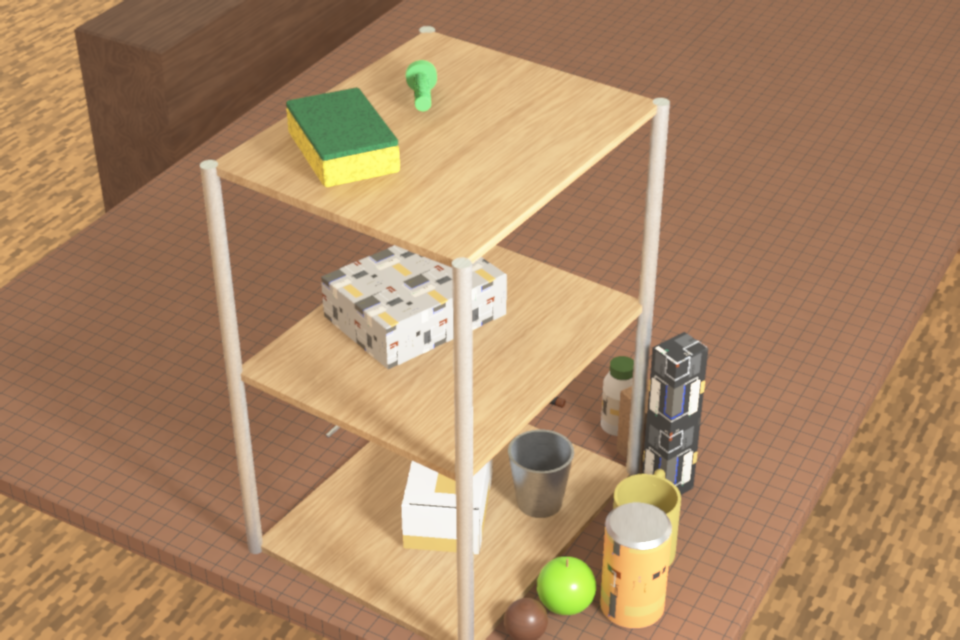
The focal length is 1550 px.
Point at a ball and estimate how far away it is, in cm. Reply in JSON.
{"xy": [525, 619], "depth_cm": 155.4}
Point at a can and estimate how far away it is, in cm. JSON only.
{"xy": [635, 565], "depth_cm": 153.7}
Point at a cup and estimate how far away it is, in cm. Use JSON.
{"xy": [540, 471], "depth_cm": 166.4}
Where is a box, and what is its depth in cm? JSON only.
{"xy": [405, 302], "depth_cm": 155.0}
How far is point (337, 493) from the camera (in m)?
1.748
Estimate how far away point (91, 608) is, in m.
2.659
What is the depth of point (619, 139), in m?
1.448
